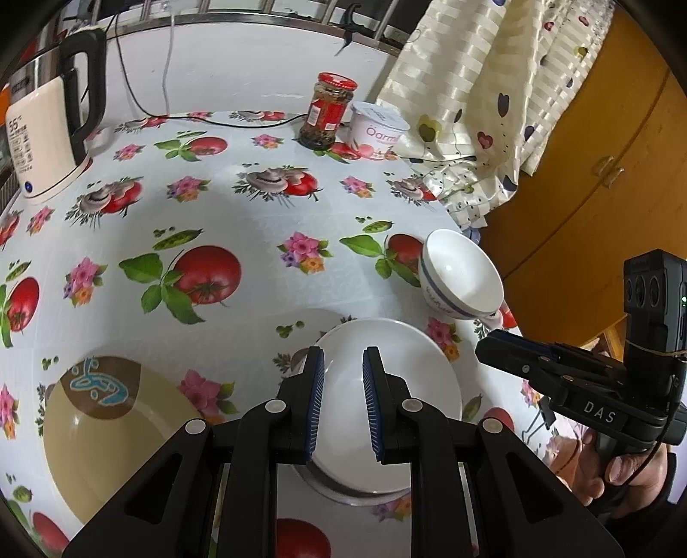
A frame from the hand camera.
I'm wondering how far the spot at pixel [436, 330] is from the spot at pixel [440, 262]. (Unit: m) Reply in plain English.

The spot at pixel [436, 330] lies at a distance from the spot at pixel [440, 262] of about 0.083 meters.

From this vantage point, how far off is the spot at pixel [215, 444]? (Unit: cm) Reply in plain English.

Looking through the camera, the spot at pixel [215, 444] is about 6.3 centimeters away.

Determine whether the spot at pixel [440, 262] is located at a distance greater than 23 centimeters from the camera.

Yep.

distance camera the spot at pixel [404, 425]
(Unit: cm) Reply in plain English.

The spot at pixel [404, 425] is at a depth of 7.2 centimeters.

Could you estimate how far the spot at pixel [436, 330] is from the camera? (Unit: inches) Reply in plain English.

Along the camera's viewing axis, the spot at pixel [436, 330] is 10.9 inches out.

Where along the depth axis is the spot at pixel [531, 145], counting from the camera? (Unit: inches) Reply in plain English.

In this image, the depth of the spot at pixel [531, 145] is roughly 25.8 inches.

